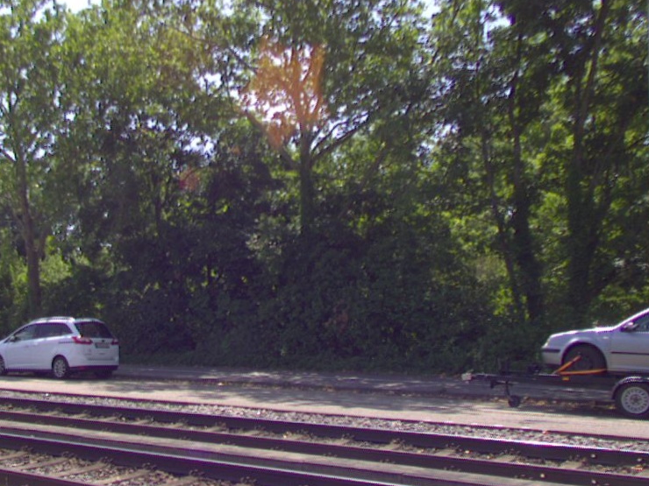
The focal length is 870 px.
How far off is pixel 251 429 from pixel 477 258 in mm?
19277

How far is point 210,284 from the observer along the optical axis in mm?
30433

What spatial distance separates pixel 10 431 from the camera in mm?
10231

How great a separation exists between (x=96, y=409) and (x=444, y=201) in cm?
1490

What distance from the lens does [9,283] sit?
36.1 m

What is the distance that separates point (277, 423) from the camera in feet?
36.9

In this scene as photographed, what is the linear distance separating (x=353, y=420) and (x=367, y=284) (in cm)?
1302

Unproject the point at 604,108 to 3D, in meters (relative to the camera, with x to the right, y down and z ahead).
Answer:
(8.04, -3.79, 27.71)

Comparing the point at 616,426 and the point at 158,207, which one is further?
the point at 158,207

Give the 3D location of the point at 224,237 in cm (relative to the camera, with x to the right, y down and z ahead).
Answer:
(-315, -16, 2728)

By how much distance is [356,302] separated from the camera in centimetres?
2453

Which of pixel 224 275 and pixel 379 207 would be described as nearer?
pixel 379 207

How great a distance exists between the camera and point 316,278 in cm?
2580

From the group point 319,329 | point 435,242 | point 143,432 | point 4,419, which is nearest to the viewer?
point 143,432

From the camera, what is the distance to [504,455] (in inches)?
376

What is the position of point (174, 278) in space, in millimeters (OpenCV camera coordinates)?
(-4934, 1111, 28501)

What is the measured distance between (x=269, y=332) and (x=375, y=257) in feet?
12.4

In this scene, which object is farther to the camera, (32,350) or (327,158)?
(327,158)

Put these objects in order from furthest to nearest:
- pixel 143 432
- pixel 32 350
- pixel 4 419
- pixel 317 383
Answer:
1. pixel 32 350
2. pixel 317 383
3. pixel 4 419
4. pixel 143 432

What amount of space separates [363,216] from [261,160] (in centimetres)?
524

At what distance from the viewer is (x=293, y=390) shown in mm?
19958

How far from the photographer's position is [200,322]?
27666 millimetres

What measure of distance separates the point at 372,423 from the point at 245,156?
19.4 m
